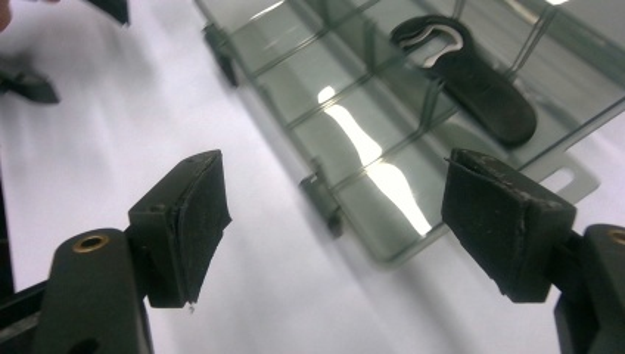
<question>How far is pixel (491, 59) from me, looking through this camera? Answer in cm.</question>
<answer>About 17.8 centimeters</answer>
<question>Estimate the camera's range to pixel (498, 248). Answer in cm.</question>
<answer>About 7.9 centimeters</answer>
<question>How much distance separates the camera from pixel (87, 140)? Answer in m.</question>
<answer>About 0.224 meters</answer>
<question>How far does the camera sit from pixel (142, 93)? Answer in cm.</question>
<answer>About 22.9 centimeters</answer>
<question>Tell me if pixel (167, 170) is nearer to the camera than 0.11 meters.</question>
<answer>No</answer>
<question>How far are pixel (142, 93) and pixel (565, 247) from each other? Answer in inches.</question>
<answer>About 9.9 inches</answer>
